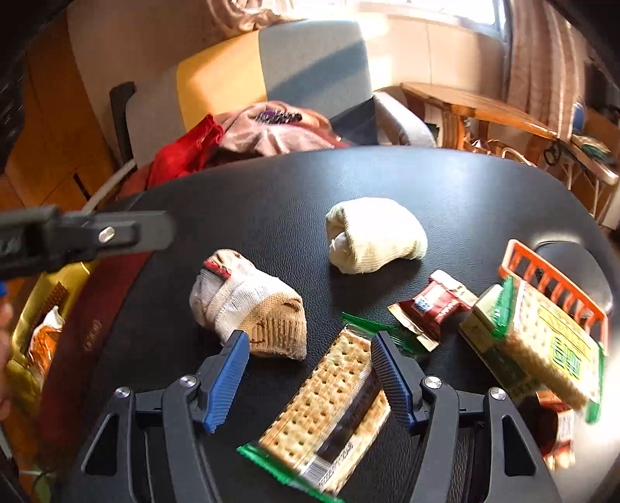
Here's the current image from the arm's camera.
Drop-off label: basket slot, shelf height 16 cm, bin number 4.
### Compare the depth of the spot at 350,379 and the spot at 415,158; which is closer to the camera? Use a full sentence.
Of the spot at 350,379 and the spot at 415,158, the shallower in depth is the spot at 350,379.

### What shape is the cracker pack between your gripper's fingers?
A flat rectangle

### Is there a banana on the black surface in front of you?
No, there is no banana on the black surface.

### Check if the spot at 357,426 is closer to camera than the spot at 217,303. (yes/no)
yes

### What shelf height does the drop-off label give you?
The label gives a shelf height of 16 cm.

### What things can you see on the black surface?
I can see two rolled-up socks, packs of crackers, small red and brown wrapped snacks and an orange basket.

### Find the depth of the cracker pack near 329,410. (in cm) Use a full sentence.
The camera is separated from the cracker pack near 329,410 by 10.5 centimetres.

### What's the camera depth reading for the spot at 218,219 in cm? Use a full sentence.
The spot at 218,219 has a depth from the camera of 26.6 centimetres.

